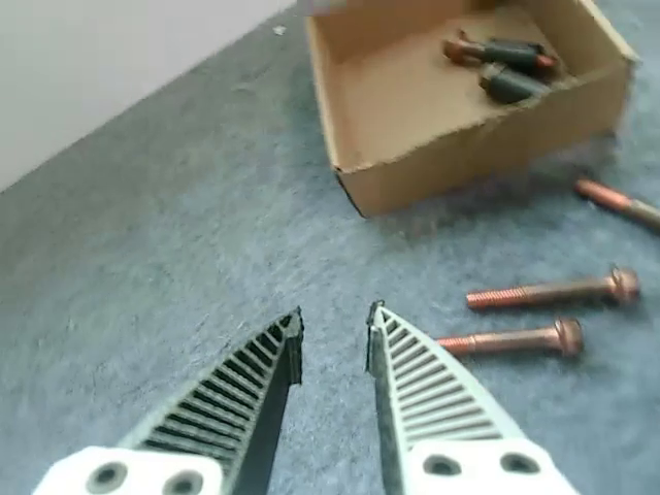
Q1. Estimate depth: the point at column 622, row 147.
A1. ~0.248 meters.

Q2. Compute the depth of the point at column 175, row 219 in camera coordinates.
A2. ~0.359 meters.

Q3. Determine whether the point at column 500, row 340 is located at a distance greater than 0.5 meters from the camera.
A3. No.

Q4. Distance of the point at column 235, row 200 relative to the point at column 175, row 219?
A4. ~0.053 meters.

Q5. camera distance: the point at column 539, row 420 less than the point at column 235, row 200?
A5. Yes.

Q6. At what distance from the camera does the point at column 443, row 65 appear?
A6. ~0.325 meters.

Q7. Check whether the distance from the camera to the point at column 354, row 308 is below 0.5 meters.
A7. Yes.

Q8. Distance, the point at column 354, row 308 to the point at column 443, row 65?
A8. ~0.184 meters.

